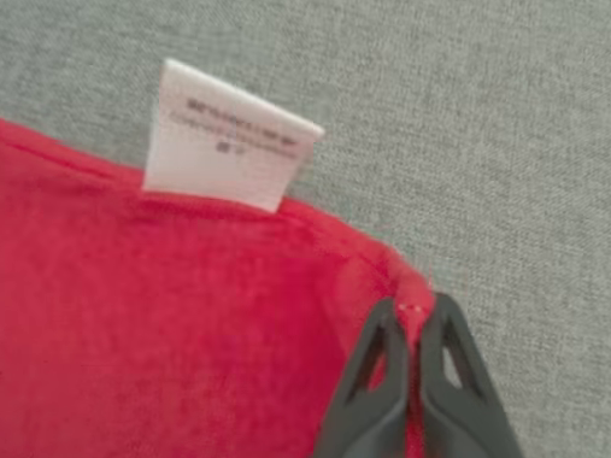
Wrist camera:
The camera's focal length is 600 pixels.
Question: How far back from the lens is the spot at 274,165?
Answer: about 12.0 centimeters

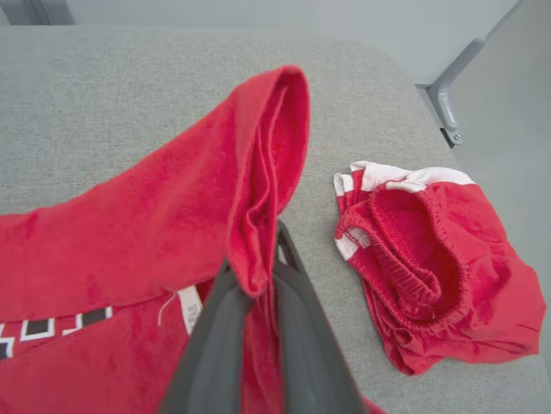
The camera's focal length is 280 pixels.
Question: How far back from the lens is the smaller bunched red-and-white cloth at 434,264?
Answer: about 20.7 centimeters

